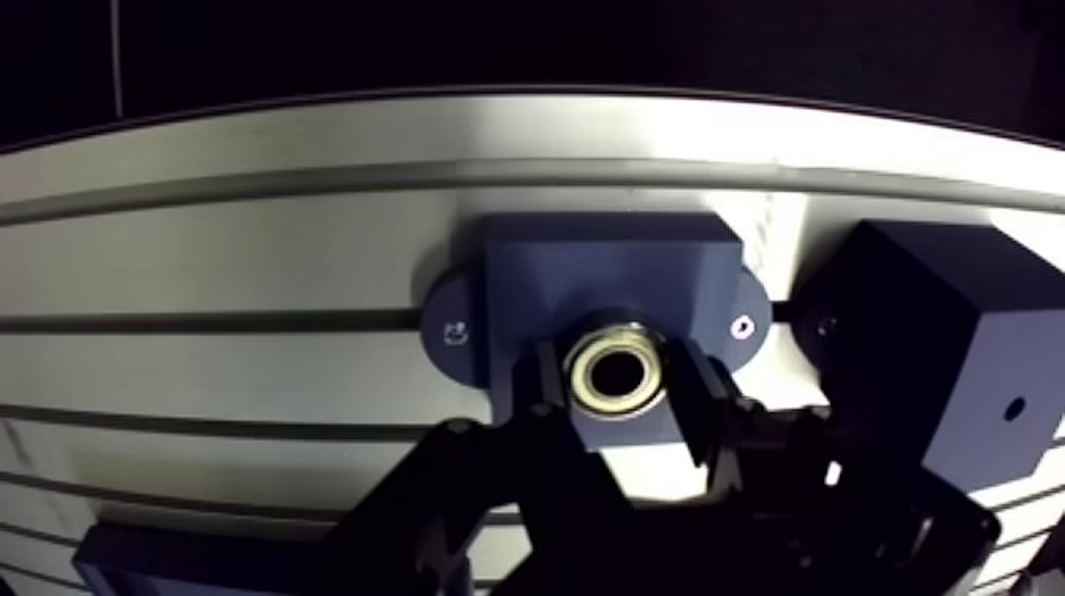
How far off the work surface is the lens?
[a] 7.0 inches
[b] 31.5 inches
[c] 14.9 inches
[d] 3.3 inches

a

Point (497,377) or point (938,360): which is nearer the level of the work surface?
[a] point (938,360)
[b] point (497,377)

b

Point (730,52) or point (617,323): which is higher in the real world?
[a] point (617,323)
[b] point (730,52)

a

